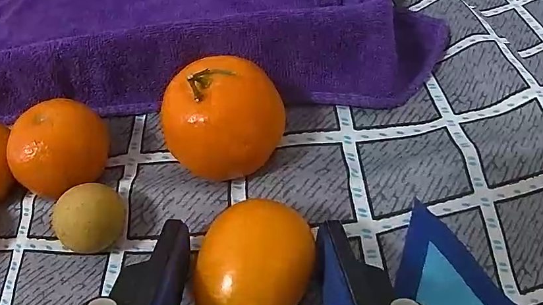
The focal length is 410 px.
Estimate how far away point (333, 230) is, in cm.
10.8
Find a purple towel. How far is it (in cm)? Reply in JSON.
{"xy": [91, 6], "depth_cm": 22.9}
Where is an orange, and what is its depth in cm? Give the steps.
Position in the image: (219, 110)
Edge pixels: (208, 57), (238, 176)
Apparent size = √((238 − 208)² + (176 − 57)²) = 123 px
Actual size ≈ 4.0 cm
Distance from the camera = focal length × actual size / apparent size = 410 × 4.0 / 123 = 13.3 cm
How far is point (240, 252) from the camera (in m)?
0.10
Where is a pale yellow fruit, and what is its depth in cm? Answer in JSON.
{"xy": [87, 221], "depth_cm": 12.0}
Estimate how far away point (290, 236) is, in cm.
10.4
